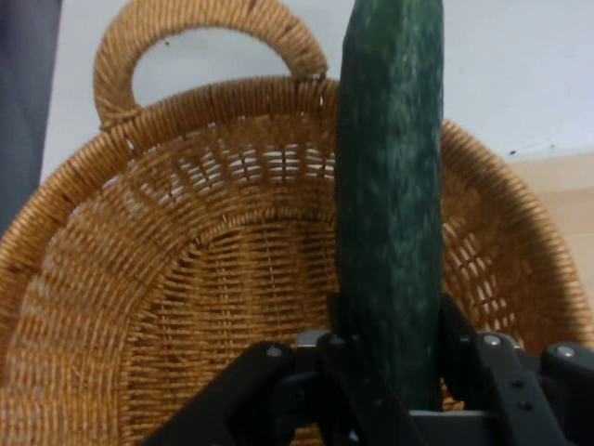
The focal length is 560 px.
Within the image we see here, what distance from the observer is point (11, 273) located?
279 mm

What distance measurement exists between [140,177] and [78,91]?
12.2 centimetres

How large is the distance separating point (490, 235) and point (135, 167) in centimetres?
18.5

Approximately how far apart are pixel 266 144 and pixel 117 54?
0.284ft

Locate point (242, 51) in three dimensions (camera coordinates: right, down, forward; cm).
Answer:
(-3.7, -11.7, 38.5)

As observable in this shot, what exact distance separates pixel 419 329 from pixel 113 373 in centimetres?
21.1

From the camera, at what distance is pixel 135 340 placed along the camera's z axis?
31.3 cm

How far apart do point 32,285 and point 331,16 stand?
9.47 inches

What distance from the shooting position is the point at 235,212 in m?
0.32

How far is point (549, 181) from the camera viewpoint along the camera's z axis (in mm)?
306

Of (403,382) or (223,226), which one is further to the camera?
(223,226)

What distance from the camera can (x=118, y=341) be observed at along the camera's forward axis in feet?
1.02

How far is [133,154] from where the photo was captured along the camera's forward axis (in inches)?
11.83

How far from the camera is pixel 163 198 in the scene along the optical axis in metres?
0.32

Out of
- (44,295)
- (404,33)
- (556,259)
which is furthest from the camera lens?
(44,295)

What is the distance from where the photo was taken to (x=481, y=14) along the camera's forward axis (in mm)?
350

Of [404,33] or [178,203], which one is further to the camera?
[178,203]

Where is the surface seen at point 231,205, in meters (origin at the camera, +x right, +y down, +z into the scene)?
(-0.038, -0.009, 0.320)

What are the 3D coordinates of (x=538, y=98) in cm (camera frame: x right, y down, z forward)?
(14.0, -7.2, 32.8)

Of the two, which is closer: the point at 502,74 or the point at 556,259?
the point at 556,259

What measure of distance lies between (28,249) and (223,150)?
11.1 centimetres

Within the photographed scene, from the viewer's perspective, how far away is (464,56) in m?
0.34

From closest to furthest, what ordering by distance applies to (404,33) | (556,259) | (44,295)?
(404,33) → (556,259) → (44,295)
